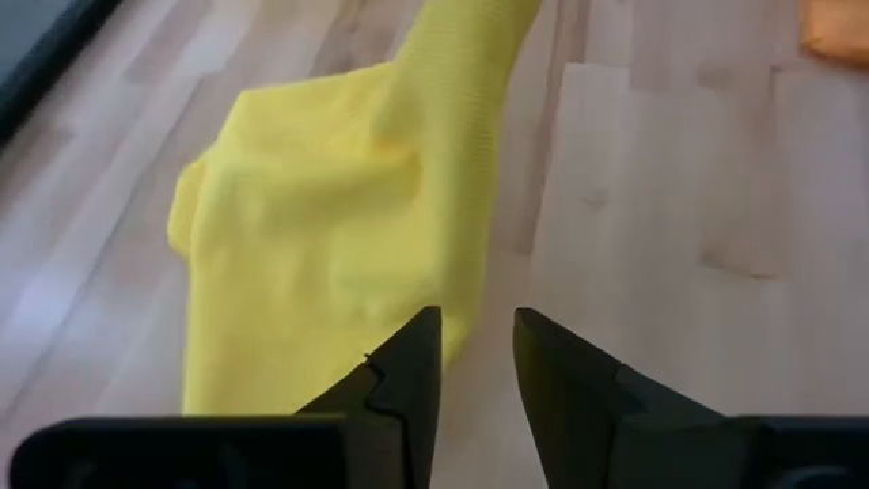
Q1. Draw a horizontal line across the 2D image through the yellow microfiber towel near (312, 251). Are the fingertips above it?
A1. No.

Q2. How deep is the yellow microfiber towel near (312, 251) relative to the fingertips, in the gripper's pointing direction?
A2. Approx. 11.2 cm.

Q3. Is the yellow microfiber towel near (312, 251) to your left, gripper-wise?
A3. yes

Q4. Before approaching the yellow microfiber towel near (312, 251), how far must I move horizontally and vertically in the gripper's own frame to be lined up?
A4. Left 7.4 cm / down 2.2 cm.

